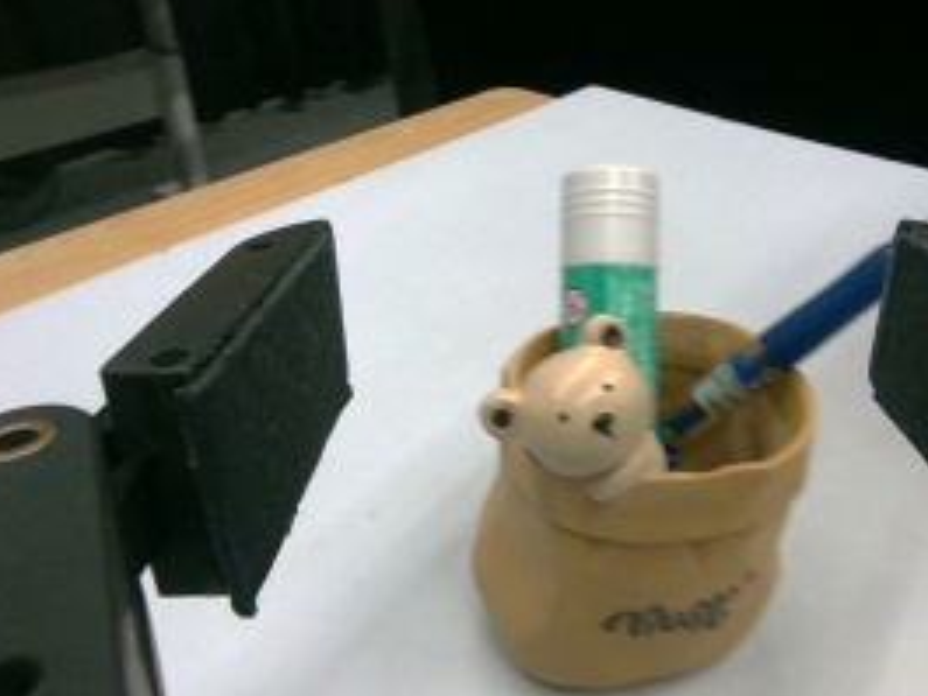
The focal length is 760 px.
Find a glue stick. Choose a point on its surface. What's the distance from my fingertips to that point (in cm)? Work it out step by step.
Where the fingertips would meet: at (589, 272), depth ≈ 10.8 cm
Glue stick: at (611, 194), depth ≈ 19.5 cm
Ahead = object depth - fingertip depth = 19.5 - 10.8 = 8.7 cm
Right of the fingertips ≈ 0.9 cm
Down from the fingertips ≈ -2.4 cm
Distance = sqrt(ahead^2 + right^2 + down^2) = sqrt(8.7^2 + 0.9^2 + (-2.4)^2) = 9.1 cm
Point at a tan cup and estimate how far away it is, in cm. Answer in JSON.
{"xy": [625, 582], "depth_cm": 17.8}
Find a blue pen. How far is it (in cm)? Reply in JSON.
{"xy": [810, 323], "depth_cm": 18.8}
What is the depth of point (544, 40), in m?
1.377
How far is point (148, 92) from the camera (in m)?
1.707
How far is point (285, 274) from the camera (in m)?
0.093
